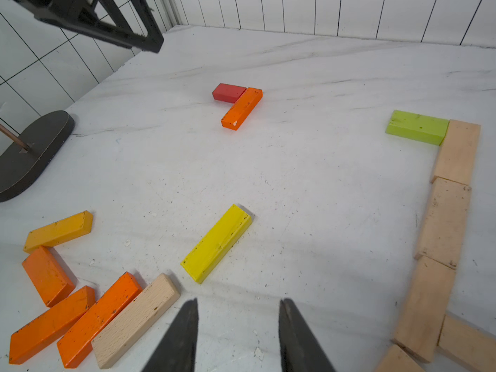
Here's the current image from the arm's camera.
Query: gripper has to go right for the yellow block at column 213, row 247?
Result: nope
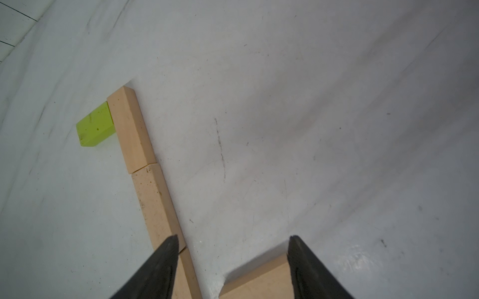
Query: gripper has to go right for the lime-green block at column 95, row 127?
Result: nope
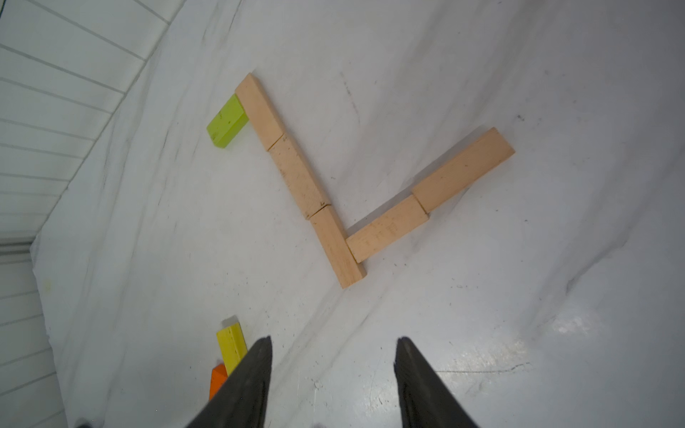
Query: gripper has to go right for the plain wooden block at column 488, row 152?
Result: yep
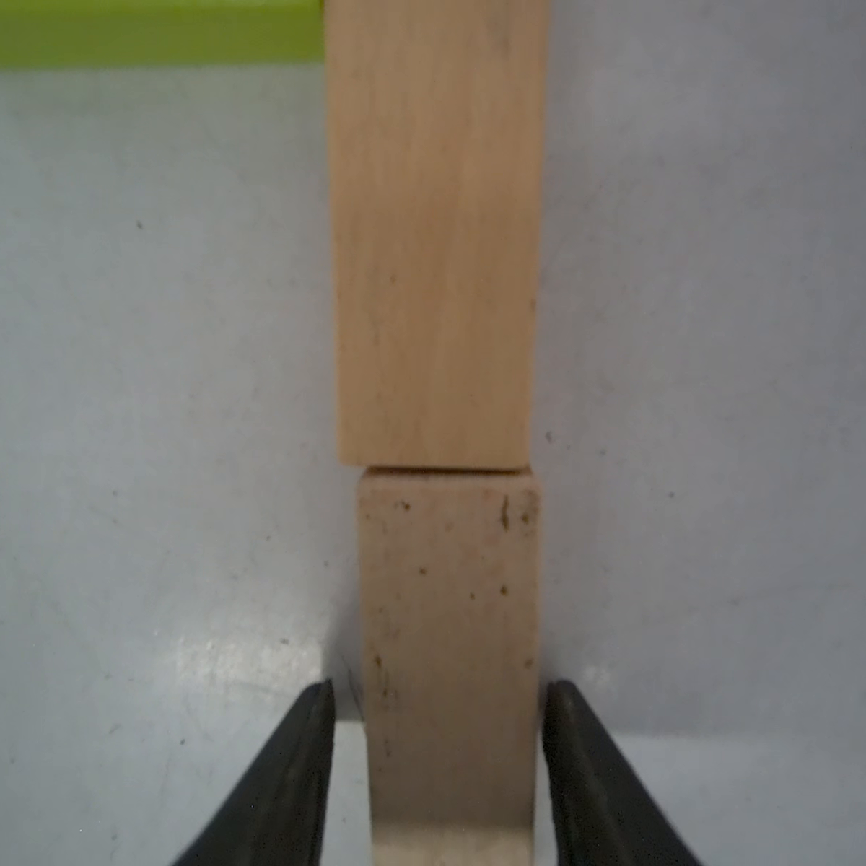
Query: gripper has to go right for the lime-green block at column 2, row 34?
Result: nope
